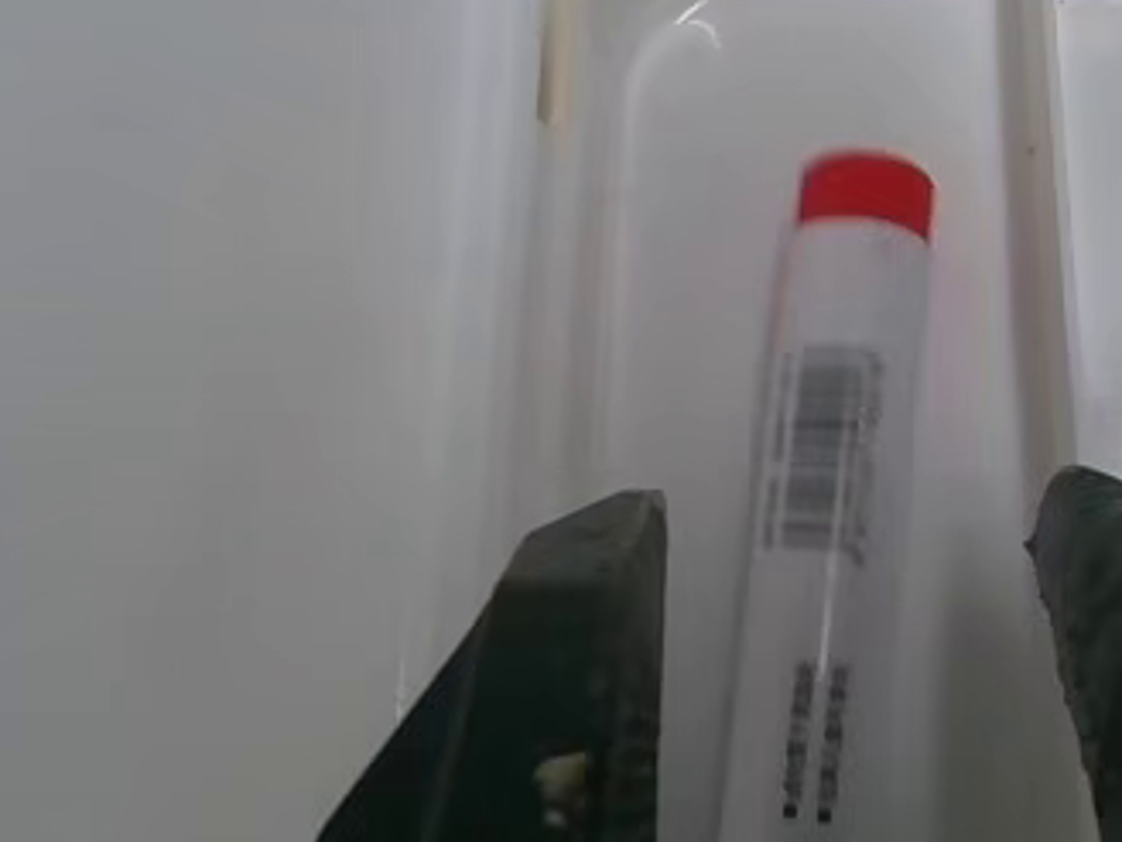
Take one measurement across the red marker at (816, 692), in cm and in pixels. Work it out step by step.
Real span ~ 1.3 cm
Edges: (733, 684), (879, 699)
Apparent span = sqrt((879 - 733)**2 + (699 - 684)**2) = 147 px
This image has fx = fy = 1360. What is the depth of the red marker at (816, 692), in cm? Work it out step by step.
Depth = focal length * real span / apparent span = 1360 * 1.3 / 147 = 12.0 cm
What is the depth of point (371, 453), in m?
0.12
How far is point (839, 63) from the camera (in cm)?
14.7
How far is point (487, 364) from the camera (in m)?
0.13
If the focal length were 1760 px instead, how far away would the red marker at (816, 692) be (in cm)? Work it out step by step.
Depth = focal length * real span / apparent span = 1760 * 1.3 / 147 = 15.6 cm
